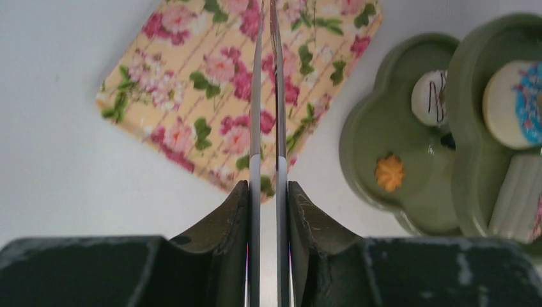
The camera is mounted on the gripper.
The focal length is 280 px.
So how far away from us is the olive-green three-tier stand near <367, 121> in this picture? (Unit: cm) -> Roughly 34.7 centimetres
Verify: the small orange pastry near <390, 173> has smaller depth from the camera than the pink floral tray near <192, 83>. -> No
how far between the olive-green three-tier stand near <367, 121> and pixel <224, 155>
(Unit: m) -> Roughly 0.184 metres
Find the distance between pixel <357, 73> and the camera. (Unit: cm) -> Roughly 34.8 centimetres
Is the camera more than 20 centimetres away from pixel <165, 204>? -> Yes
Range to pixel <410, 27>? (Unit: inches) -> Roughly 14.2 inches
